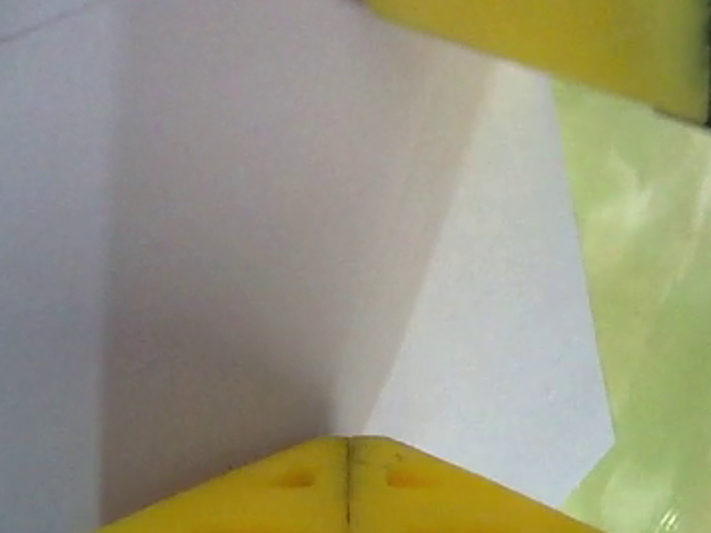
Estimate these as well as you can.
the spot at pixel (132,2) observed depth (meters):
0.07
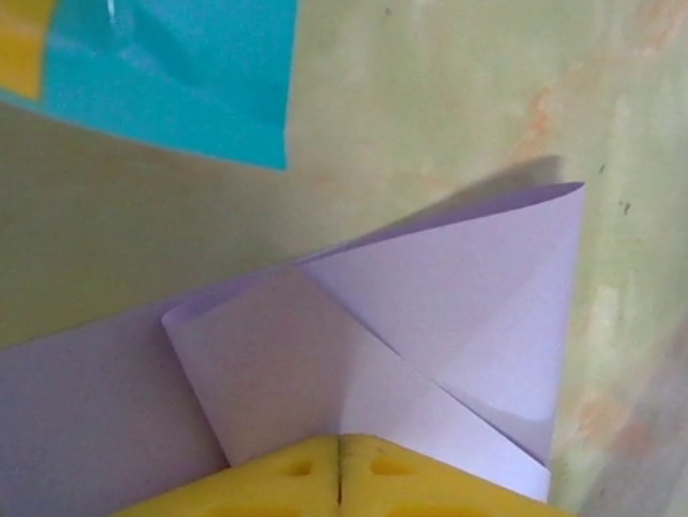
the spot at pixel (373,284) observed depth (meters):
0.09
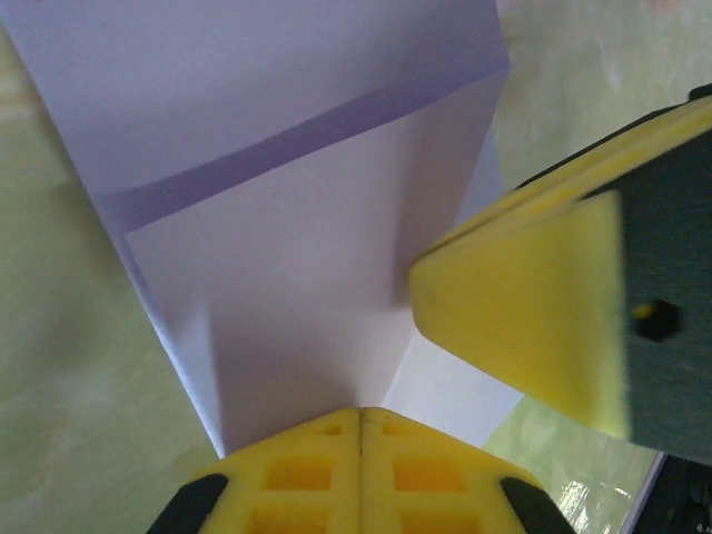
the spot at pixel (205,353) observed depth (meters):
0.07
